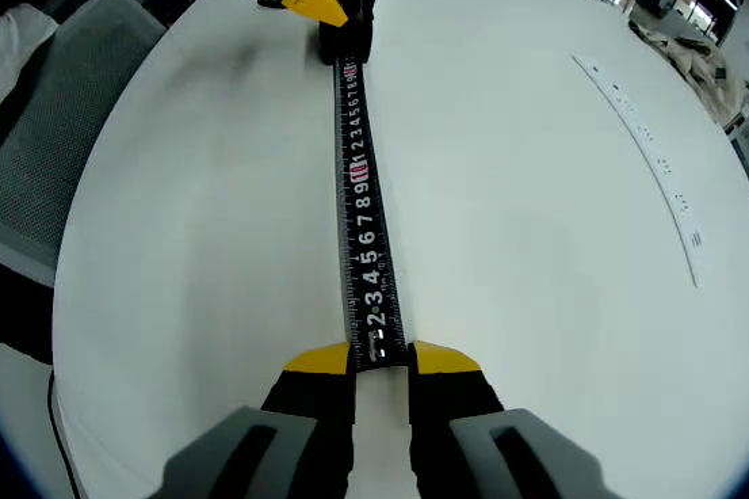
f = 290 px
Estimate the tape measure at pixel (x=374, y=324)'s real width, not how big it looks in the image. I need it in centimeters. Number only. 2.4
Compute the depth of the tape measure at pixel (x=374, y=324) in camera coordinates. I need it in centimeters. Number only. 12.0
